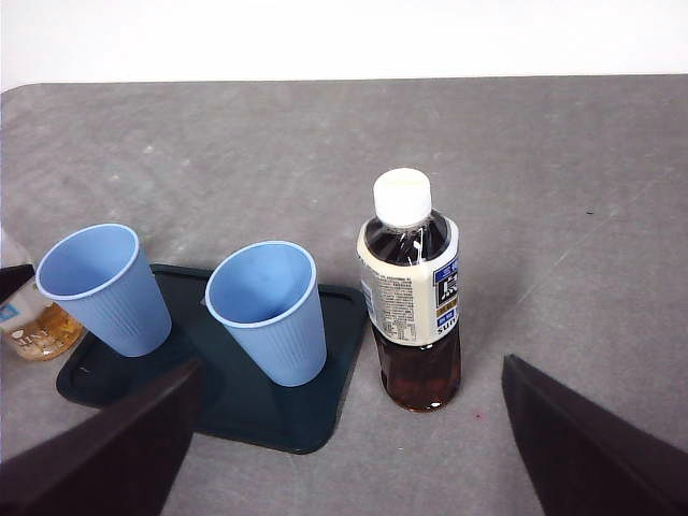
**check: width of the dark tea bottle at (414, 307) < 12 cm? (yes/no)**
Yes

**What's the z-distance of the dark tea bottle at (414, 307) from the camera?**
That's 28.6 cm.

